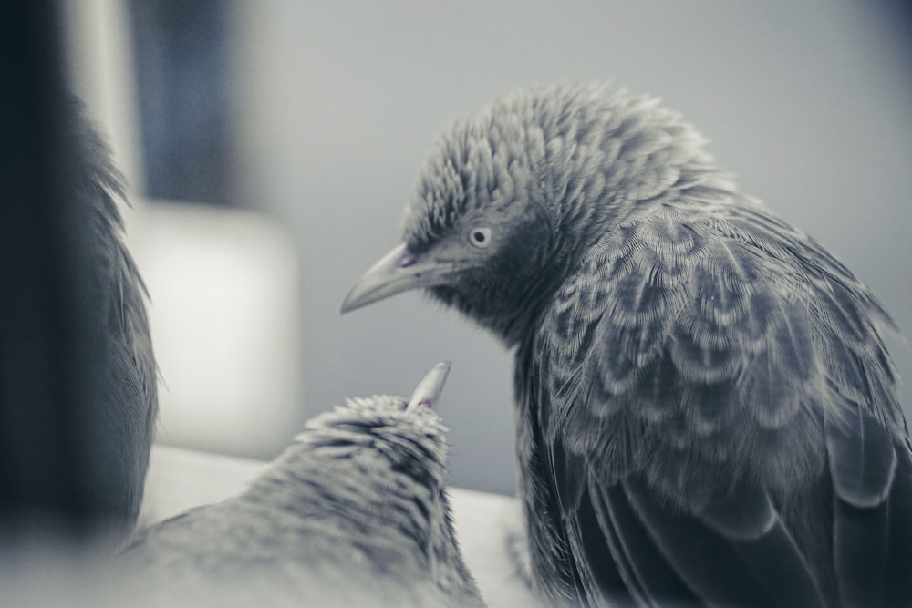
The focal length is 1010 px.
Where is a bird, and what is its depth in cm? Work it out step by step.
Position in the image: (108, 333)
Edge pixels: (79, 99), (127, 533)
Size in pixels = √((127 − 79)² + (533 − 99)²) = 437 px
Real size ≈ 10.0 cm
Depth = focal length × real size / size in pixels = 1010 × 10.0 / 437 = 23.1 cm
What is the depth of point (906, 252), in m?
0.206
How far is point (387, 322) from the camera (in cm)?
23.1
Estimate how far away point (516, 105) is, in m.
0.220
